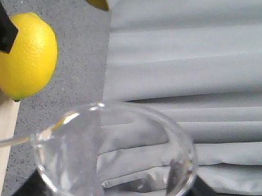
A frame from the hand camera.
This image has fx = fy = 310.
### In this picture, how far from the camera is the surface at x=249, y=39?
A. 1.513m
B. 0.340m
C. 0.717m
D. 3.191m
C

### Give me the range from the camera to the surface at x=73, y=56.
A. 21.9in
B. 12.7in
A

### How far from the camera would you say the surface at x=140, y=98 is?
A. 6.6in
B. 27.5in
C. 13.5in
B

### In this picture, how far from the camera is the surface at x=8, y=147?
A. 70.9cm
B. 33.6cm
B

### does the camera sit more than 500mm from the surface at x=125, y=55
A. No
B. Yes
B

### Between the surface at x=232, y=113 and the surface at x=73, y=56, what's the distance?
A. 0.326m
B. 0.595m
A

